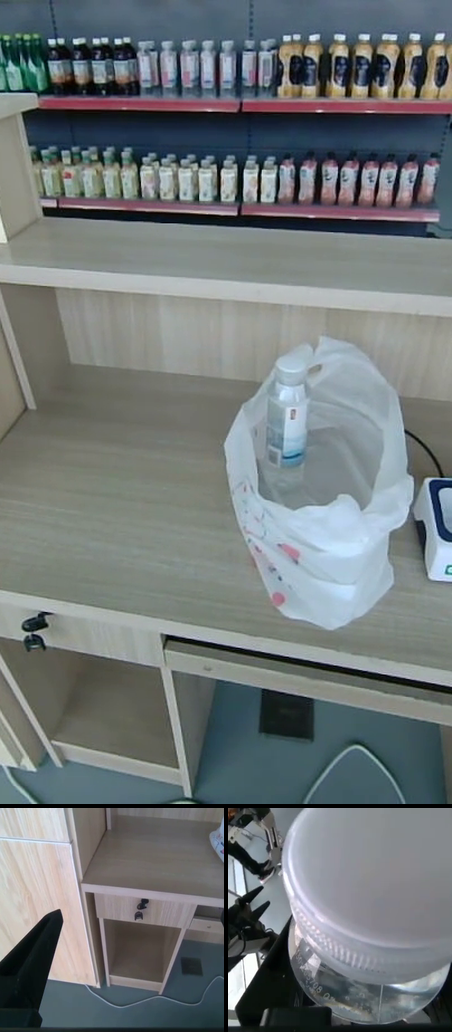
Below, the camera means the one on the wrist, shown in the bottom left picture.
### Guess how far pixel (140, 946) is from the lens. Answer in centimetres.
103.1

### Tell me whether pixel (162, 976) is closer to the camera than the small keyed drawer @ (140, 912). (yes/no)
no

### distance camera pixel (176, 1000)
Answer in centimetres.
96.1

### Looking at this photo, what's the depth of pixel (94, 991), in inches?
39.3

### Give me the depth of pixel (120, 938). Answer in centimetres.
105.7

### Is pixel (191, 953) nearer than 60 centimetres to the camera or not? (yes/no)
no

